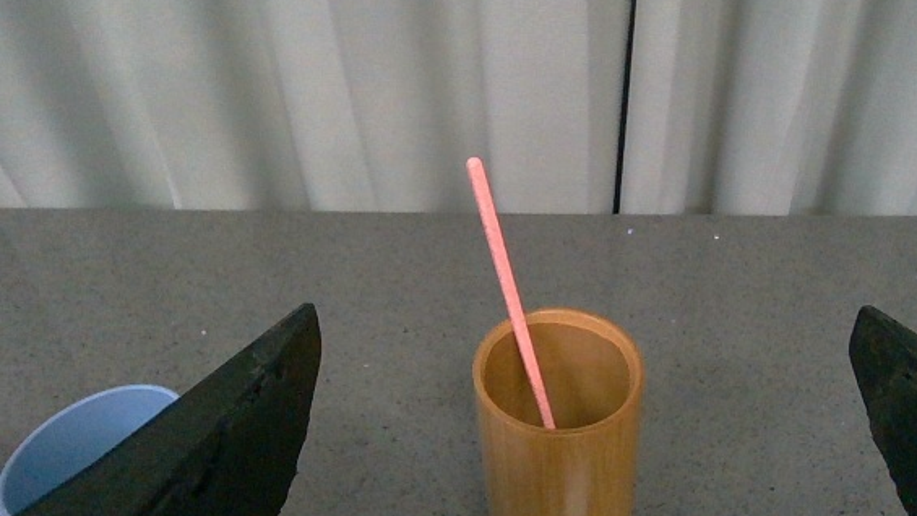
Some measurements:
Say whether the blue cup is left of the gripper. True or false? True
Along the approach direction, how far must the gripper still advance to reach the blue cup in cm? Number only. 13.9
